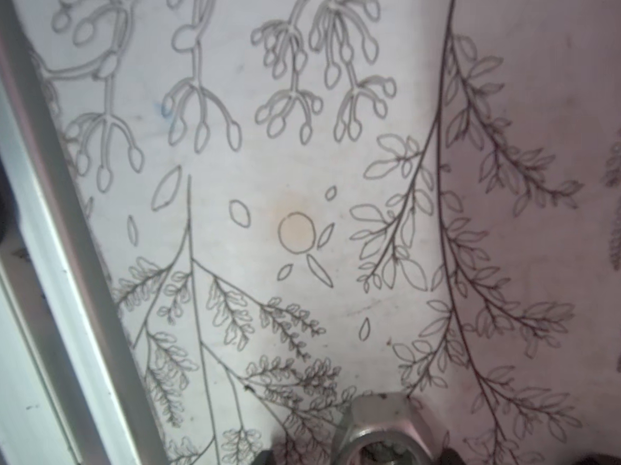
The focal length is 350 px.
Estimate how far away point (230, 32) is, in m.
0.073
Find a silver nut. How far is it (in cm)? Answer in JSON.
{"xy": [385, 453], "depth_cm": 9.7}
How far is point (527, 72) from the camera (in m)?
0.073
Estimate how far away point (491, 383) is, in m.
0.092
